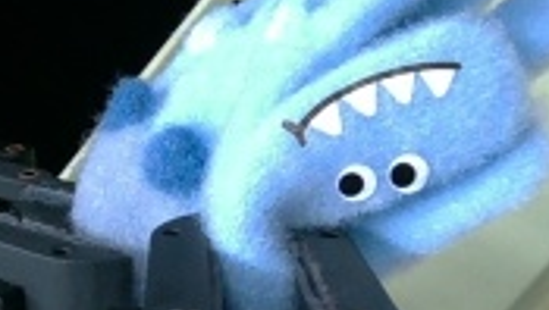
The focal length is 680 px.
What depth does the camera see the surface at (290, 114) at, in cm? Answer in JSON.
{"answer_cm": 8.8}

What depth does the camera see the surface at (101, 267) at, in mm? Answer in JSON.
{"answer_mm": 108}

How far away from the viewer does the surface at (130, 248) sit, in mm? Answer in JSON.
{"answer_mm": 125}

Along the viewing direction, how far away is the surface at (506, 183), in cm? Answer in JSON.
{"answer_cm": 9.0}

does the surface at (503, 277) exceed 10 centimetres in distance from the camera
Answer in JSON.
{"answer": true}

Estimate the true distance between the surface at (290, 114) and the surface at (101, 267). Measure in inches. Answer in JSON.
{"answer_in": 1.7}

